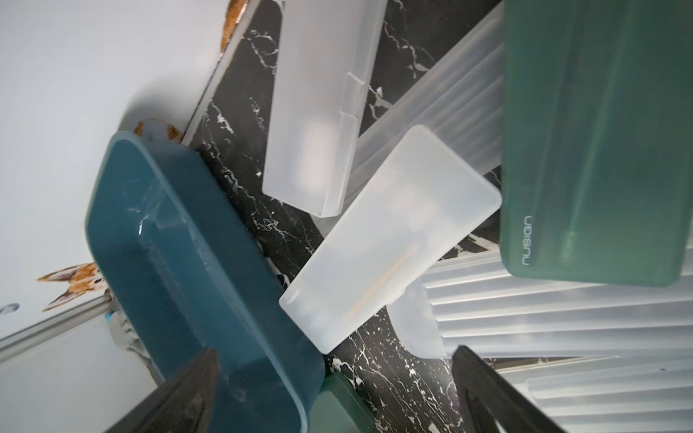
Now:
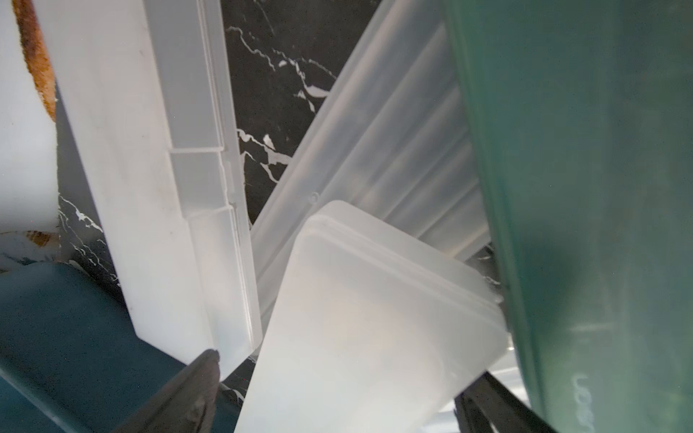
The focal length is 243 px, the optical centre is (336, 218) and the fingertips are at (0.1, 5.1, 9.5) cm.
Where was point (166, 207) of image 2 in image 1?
[334, 102]
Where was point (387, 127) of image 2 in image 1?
[455, 94]
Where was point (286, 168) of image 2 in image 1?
[387, 110]
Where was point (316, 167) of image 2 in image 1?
[405, 112]
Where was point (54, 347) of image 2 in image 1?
[193, 194]
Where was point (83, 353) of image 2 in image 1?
[207, 205]
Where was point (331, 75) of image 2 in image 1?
[432, 60]
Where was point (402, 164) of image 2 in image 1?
[456, 118]
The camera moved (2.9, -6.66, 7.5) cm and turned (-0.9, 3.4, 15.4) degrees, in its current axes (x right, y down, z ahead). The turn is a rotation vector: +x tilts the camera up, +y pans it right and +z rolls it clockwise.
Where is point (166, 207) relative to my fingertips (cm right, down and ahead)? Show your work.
Match in image 1: (334, 102)
Lens distortion: small
Corrected for the turn = (334, 102) rotated by (0.9, -3.4, -15.4) degrees = (288, 103)
Shift in x = 288 - 166 = 122 px
Pixels from centre = 288 - 336 = -48 px
Depth = (focal length · move right - pixels from centre · move ahead) / shift = (243 · 2.9 - (-48) · 7.5) / 122 = (704.7 - (-360)) / 122 = 1064.7 / 122 = 8.7 cm
Right of the camera = (x - centre x) · depth / focal length = (166 - 336) · 8.7 / 243 = -6.1 cm
Down from the camera = (y - centre y) · depth / focal length = (207 - 218) · 8.7 / 243 = -0.4 cm
Offset = (right, down, depth) - fingertips = (-6.1, -0.4, 8.7) - (0.1, 5.1, 9.5) = (-6.2, -5.5, -0.8) cm
Between the fingers? no
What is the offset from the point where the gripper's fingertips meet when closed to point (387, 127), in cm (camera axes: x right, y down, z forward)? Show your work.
Match in image 1: (455, 94)
Lens distortion: small, but non-square pixels can throw off triangulation
Depth by eye ≈ 9.2 cm
Right of the camera ≈ 1.9 cm
Down from the camera ≈ -3.2 cm
Offset = (right, down, depth) - fingertips = (1.9, -3.2, 9.2) - (0.1, 5.1, 9.5) = (1.8, -8.3, -0.3) cm
Between the fingers? no
